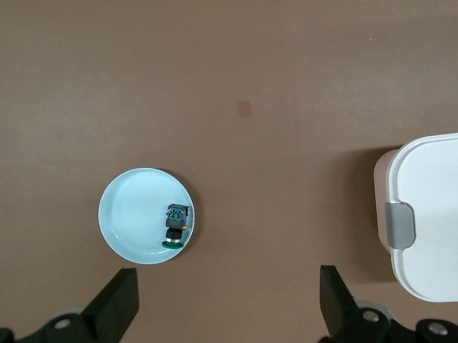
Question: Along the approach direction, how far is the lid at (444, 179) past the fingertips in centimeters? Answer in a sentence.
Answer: The gripper's remaining advance to be level with the lid at (444, 179) is 25.8 centimetres.

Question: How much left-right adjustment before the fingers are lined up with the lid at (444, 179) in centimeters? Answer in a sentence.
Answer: With respect to the gripper tips, the lateral displacement of the lid at (444, 179) is 27.7 centimetres right.

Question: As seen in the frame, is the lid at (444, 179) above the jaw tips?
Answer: Yes.

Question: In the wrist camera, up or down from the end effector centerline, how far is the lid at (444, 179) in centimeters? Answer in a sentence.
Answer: For the arm to point straight at the lid at (444, 179), its up/down shift in the gripper's own frame is 0.7 centimetres up.

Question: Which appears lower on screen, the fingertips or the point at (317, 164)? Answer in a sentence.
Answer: The fingertips are lower in the 2D image.

